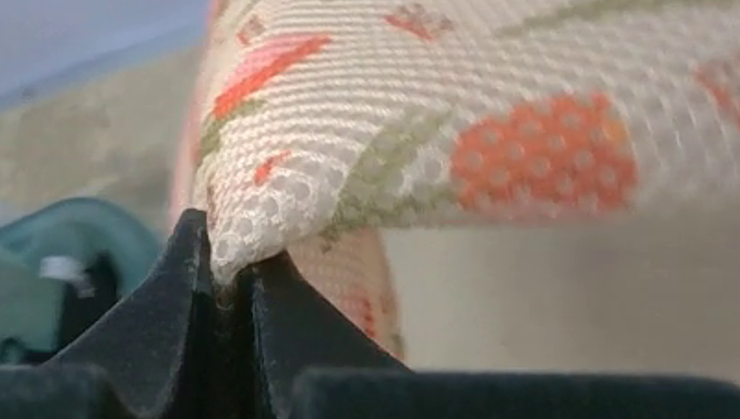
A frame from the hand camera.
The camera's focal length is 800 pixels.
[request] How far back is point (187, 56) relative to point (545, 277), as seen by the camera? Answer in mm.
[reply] 165 mm
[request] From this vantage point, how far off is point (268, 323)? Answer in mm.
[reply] 91 mm
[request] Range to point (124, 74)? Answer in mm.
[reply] 575 mm
